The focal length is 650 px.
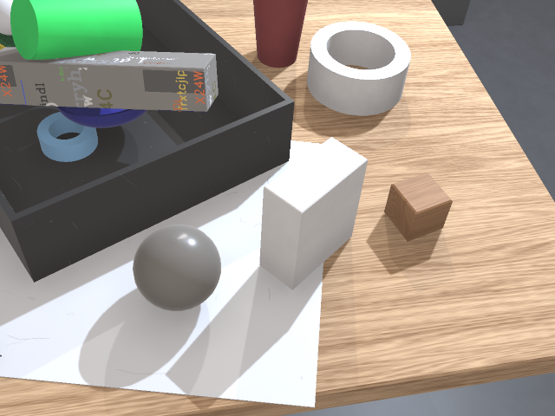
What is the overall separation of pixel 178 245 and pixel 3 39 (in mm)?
354

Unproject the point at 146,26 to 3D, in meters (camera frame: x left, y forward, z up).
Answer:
(0.155, 0.782, 0.217)

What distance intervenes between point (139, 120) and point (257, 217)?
176mm

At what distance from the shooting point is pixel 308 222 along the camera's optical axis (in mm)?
489

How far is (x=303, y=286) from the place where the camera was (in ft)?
1.790

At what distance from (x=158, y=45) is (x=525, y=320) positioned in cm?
50.2

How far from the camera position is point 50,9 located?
0.562m

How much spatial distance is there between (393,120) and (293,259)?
25.7cm

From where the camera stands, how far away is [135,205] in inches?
21.70

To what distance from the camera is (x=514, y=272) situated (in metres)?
0.568

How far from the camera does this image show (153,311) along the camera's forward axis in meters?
0.522

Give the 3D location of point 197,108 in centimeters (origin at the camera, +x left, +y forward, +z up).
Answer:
(7.0, 57.4, 8.7)

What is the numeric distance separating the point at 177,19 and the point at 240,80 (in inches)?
4.74

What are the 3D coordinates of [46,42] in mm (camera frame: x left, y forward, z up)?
(197, 564, 142)

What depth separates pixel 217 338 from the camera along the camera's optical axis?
508 mm

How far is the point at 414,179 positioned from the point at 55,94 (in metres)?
0.329

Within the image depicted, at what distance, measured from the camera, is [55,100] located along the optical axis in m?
0.589

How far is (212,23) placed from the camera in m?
0.807
